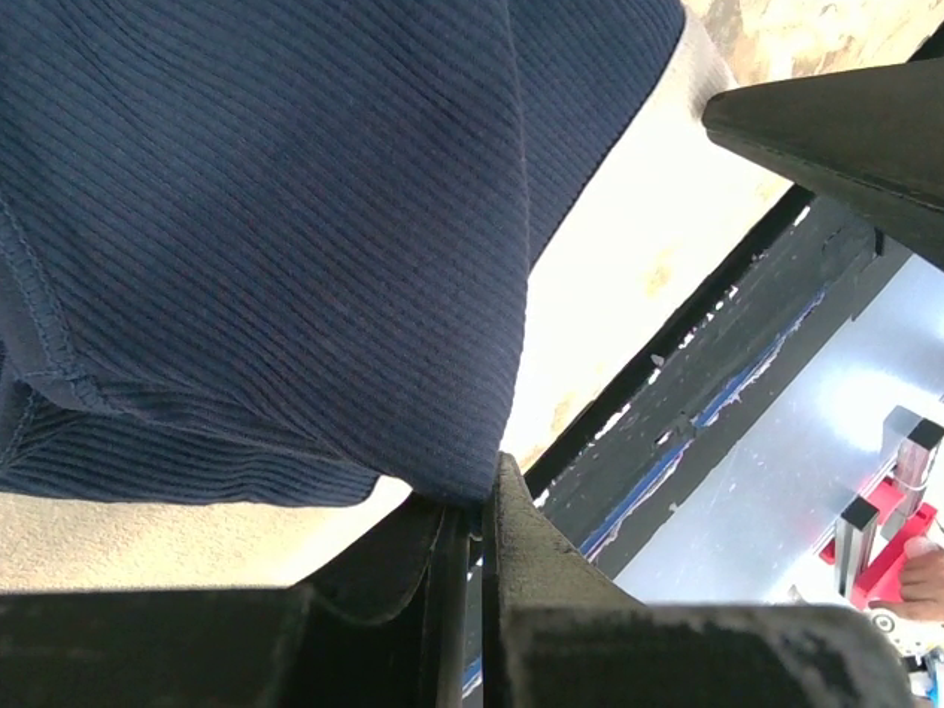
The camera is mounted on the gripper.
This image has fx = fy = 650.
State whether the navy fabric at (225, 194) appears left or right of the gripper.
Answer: Left.
